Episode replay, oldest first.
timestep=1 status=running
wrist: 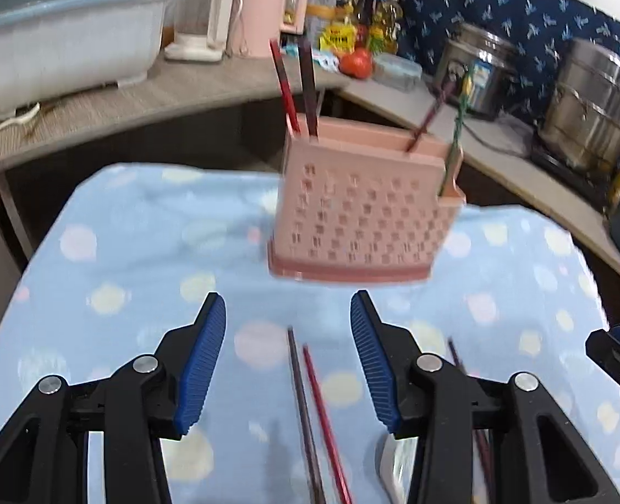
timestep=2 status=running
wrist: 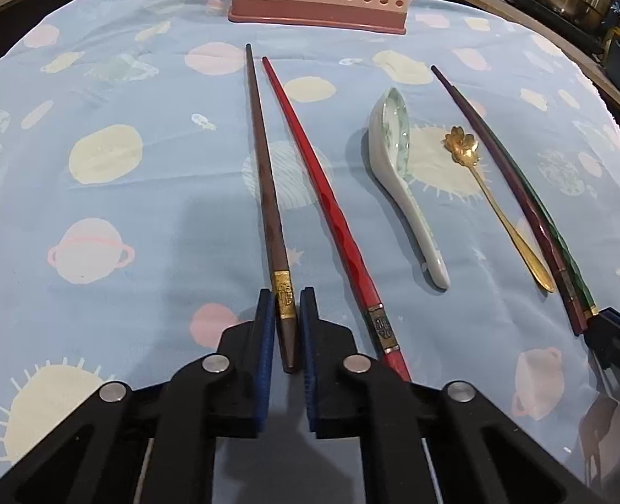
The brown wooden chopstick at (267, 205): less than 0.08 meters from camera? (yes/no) no
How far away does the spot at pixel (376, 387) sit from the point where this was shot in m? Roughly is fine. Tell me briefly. Around 0.07 meters.
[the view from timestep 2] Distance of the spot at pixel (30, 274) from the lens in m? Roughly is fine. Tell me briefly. Estimated at 0.12 meters.
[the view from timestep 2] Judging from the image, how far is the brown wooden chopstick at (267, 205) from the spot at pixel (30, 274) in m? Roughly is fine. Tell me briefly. That's roughly 0.12 meters.
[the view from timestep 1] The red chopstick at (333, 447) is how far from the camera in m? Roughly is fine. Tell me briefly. Maybe 0.23 meters.
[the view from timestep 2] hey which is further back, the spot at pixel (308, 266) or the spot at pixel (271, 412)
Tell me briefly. I think the spot at pixel (308, 266).
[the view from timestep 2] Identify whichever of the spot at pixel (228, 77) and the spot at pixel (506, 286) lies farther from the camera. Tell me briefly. The spot at pixel (228, 77), I'd say.
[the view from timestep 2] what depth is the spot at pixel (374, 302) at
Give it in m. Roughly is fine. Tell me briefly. Maybe 0.14 meters.
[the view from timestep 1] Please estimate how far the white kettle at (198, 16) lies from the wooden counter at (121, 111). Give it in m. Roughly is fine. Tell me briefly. Somewhere around 0.41 meters.
